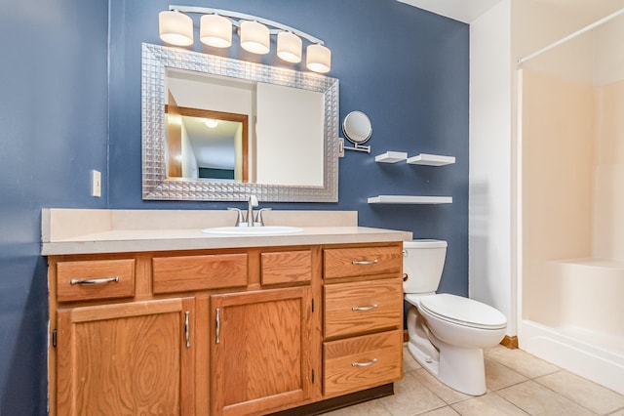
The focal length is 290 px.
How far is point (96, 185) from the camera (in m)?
1.32
